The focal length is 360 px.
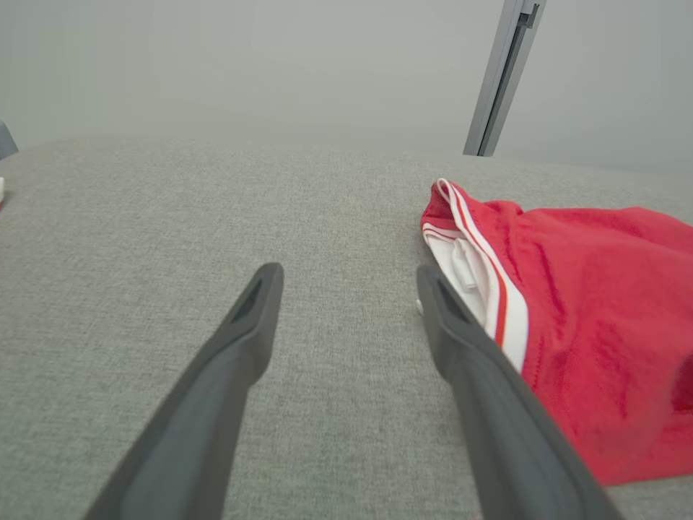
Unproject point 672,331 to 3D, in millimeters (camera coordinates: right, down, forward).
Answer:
(142, 32, 144)

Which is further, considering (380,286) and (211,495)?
(380,286)

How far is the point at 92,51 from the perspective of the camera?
0.65 meters

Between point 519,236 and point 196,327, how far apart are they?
0.18 m

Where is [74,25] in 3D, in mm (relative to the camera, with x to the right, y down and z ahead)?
(-492, -424, 620)

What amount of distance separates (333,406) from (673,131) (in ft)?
2.77

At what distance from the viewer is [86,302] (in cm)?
20.2

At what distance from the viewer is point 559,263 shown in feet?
0.58

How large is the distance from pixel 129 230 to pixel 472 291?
0.23m

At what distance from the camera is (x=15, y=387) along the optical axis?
165 mm

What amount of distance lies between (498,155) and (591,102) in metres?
0.18

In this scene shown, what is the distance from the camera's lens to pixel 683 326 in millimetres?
148

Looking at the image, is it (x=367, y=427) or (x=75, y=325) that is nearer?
(x=367, y=427)

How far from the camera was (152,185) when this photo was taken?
0.30 m

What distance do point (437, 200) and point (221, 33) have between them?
1.892 ft

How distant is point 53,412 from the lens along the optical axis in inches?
6.17

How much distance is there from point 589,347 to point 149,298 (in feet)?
0.73

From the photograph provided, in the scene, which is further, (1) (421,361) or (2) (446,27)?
(2) (446,27)

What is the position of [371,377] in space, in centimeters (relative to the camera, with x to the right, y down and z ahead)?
(1.2, 5.6, 17.0)

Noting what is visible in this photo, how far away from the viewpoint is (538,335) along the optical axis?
0.471ft

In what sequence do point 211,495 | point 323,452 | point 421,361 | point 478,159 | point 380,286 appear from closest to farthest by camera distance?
point 211,495, point 323,452, point 421,361, point 380,286, point 478,159

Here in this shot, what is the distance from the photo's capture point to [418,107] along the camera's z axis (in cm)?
64.6

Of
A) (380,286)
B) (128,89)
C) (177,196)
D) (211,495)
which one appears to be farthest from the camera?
(128,89)
